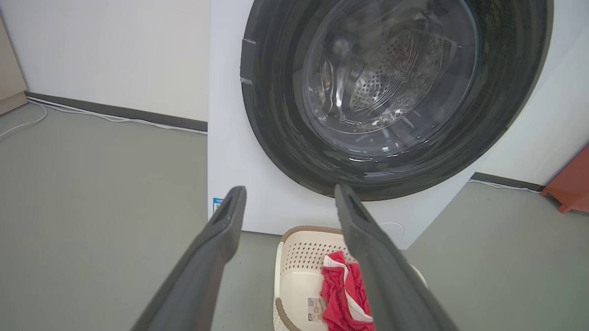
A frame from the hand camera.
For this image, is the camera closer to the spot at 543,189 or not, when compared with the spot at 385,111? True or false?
False.
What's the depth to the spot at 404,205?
601 millimetres.
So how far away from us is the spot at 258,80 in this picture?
366 millimetres.
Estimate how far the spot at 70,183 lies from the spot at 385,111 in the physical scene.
917 millimetres.
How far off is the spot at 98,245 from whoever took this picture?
555 millimetres.
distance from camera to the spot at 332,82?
438 millimetres.
